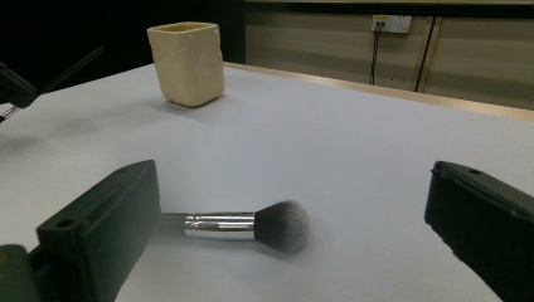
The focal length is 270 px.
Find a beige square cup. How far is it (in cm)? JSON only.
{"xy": [184, 40], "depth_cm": 35.8}
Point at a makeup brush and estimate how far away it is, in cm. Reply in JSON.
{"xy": [275, 225], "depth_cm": 18.4}
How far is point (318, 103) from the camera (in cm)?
40.9
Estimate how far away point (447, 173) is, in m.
0.078
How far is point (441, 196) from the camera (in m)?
0.080
